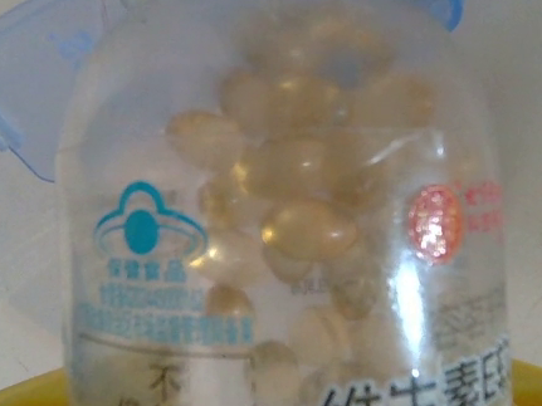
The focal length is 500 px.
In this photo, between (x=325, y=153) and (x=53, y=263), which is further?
(x=53, y=263)

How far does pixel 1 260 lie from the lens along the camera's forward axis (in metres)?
0.236

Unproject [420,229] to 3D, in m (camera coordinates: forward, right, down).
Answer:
(0.051, 0.016, 0.003)

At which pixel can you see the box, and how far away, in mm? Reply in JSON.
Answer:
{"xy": [9, 91], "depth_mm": 157}

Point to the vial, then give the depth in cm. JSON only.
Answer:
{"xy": [278, 260], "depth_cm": 5.0}

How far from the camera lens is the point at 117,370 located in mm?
52

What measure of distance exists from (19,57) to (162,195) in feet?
0.400

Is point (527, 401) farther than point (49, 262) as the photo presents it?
No

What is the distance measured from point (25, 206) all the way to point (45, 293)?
0.056 meters

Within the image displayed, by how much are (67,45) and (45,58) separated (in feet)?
0.037

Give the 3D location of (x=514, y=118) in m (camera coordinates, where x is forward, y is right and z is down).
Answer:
(0.089, 0.045, -0.016)

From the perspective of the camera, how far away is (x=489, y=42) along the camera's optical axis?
3.29 inches

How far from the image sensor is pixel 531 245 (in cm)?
10.2

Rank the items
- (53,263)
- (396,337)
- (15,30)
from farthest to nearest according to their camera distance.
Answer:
(53,263) → (15,30) → (396,337)

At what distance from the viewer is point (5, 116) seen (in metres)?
0.166

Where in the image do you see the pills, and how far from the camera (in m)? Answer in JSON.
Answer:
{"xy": [311, 229], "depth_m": 0.049}

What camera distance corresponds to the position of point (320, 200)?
5.0cm

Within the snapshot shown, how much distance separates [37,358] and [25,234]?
0.119 metres

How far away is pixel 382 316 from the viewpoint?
0.160 ft

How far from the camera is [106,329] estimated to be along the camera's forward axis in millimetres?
52
